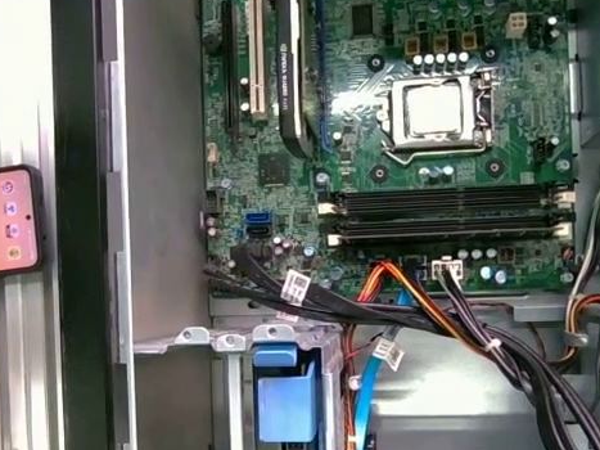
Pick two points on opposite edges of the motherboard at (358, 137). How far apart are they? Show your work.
Actual size: about 24.2 cm
Edges: (206, 140), (571, 135)
Apparent size = sqrt((571 - 206)^2 + (140 - 135)^2) = 365 px
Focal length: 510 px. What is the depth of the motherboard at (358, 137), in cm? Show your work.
Distance from the camera = focal length * actual size / apparent size = 510 * 24.2 / 365 = 33.8 cm
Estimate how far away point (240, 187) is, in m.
0.35
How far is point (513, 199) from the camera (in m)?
0.32
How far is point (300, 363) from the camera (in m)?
0.22
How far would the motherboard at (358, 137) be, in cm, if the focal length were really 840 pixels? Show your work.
Distance from the camera = focal length * actual size / apparent size = 840 * 24.2 / 365 = 55.7 cm
